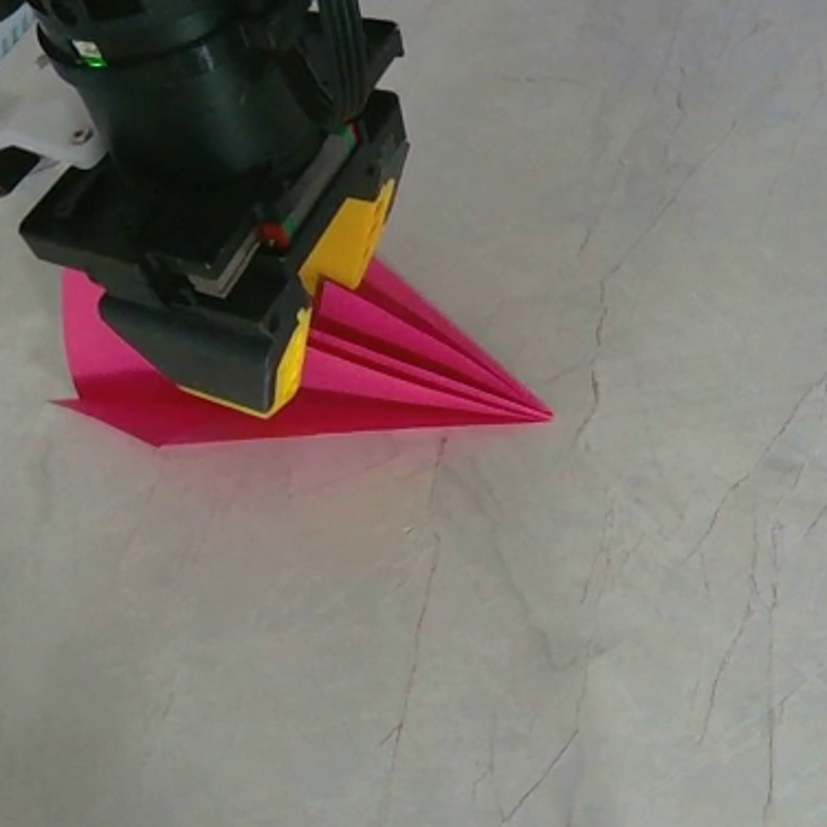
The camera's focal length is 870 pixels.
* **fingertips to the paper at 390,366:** 0.21 meters
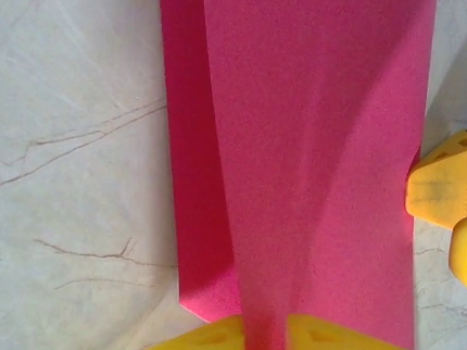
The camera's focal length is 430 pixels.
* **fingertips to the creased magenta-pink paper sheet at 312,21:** 0.08 meters
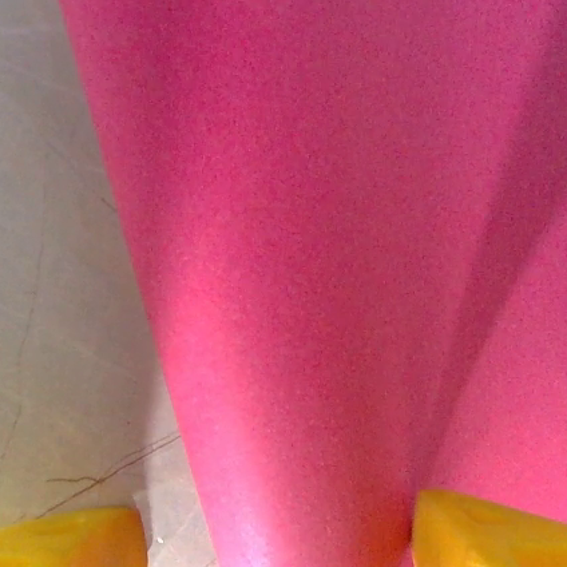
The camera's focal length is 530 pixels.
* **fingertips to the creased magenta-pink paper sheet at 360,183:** 0.06 meters
